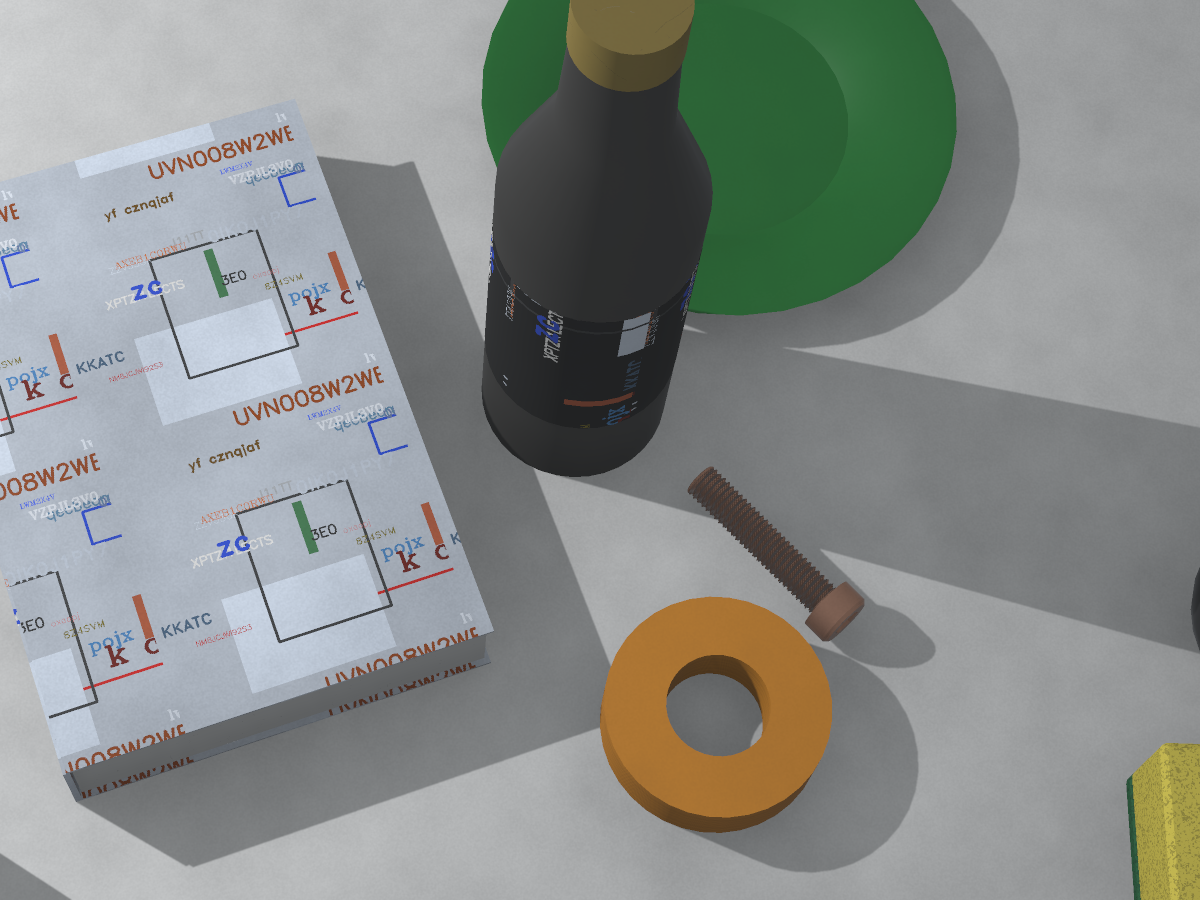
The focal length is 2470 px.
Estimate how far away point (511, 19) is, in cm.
84.0
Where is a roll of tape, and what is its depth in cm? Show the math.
Position in the image: (738, 656)
Edges: (671, 823), (758, 606)
Apparent size = √((758 − 671)² + (823 − 606)²) = 234 px
True size ≈ 7.2 cm
Distance = focal length × true size ÷ apparent size = 2470 × 7.2 ÷ 234 = 76.0 cm
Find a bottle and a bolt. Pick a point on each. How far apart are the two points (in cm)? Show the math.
Bottle: pixel (595, 245), depth ≈ 65.6 cm
Bolt: pixel (778, 556), depth ≈ 77.3 cm
Difference across the image ≈ 10.5 cm
Depth difference = 77.3 − 65.6 = 11.7 cm
Distance = √(difference across the image² + depth difference²) = √(10.5² + 11.7²) = 15.7 cm
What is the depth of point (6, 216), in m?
0.780
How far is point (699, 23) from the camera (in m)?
0.858
